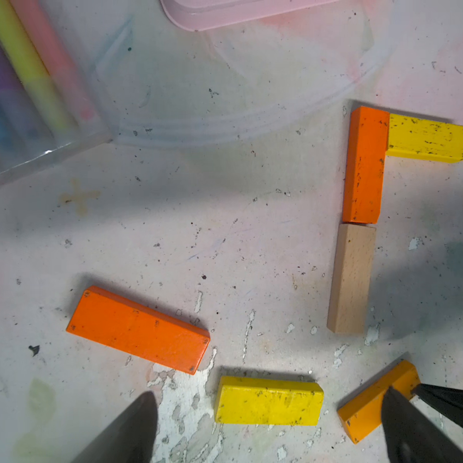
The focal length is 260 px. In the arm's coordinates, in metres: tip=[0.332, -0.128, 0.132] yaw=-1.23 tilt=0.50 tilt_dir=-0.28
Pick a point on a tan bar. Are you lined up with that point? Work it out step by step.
Tan bar: pixel (351, 280)
Going straight down, the gripper lands at: (224, 304)
Error right in the image ≈ 0.105 m
Error up in the image ≈ 0.015 m
Image right, in the arm's axes = (cos(yaw), sin(yaw)) = (cos(-1.23), sin(-1.23)) = (0.334, -0.942)
Image up, in the arm's axes = (-sin(yaw), cos(yaw)) = (0.942, 0.334)
Move = error right × image right + error up × image up = 0.105 × (0.334, -0.942) + 0.015 × (0.942, 0.334) = (0.049, -0.094) m
Goal = tip + move = (0.332, -0.128) + (0.049, -0.094) = (0.381, -0.222) m
Distance to move = √(0.049² + (-0.094)²) = 0.106 m
Lined up (within 0.02 m)? 0.106 ≥ 0.02, so no
